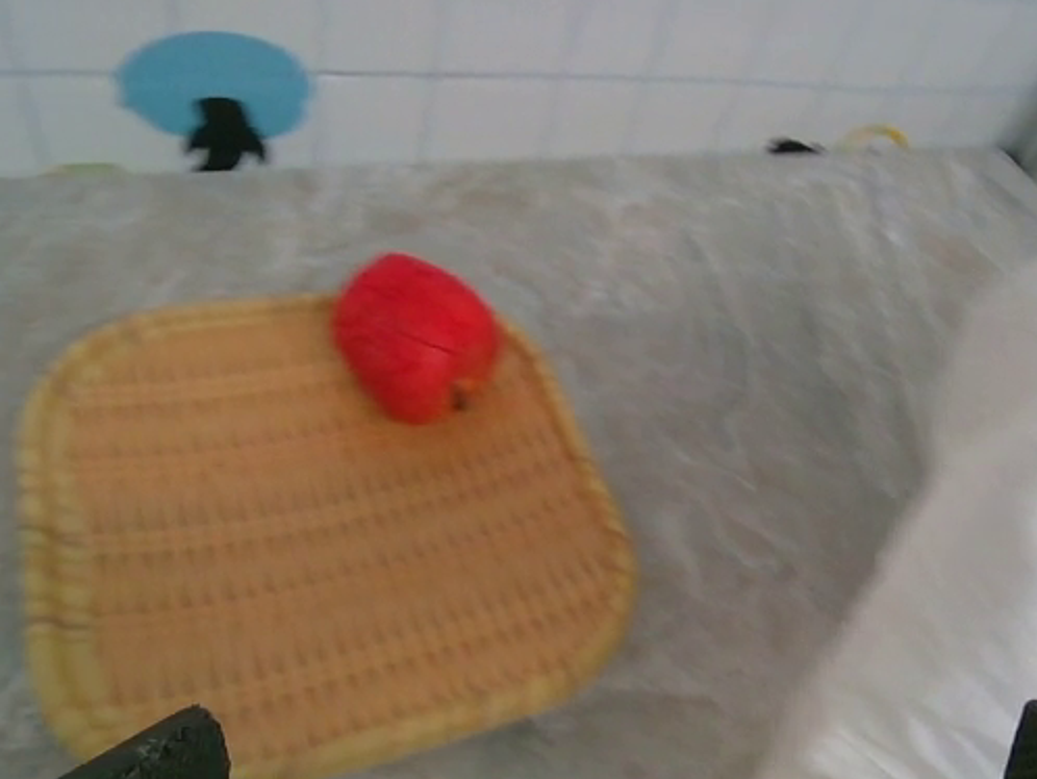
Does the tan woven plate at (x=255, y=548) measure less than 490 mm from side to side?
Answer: yes
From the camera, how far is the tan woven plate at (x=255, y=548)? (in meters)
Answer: 0.289 m
